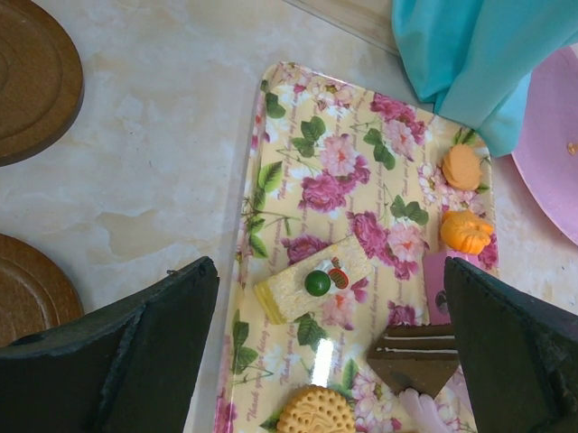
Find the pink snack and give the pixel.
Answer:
(437, 280)

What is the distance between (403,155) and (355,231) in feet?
0.279

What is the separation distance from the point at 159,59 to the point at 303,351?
21.2 centimetres

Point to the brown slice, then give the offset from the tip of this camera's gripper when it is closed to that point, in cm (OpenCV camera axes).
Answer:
(415, 360), offset (5.9, 6.6, 7.5)

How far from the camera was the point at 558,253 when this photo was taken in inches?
14.11

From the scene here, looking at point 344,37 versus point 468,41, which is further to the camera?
point 344,37

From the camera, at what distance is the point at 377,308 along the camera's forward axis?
267 millimetres

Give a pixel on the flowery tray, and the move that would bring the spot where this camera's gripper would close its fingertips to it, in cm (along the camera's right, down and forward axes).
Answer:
(338, 153), offset (2.2, -6.7, 14.4)

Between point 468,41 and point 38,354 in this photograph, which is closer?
point 38,354

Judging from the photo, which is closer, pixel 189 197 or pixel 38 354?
pixel 38 354

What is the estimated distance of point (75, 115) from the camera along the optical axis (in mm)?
236

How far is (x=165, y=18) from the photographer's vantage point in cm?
27.7

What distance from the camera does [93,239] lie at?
225mm

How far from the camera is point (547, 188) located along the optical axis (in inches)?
14.63

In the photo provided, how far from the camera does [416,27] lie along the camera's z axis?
0.909 ft

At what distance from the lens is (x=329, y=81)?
29.5 centimetres

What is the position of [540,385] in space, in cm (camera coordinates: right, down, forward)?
(5.2, 3.5, 7.5)

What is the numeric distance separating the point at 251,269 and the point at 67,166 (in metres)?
0.119

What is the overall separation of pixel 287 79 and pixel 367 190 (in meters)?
0.102

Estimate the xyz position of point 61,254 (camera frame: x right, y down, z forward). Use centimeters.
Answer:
(-11.9, 2.0, 21.8)
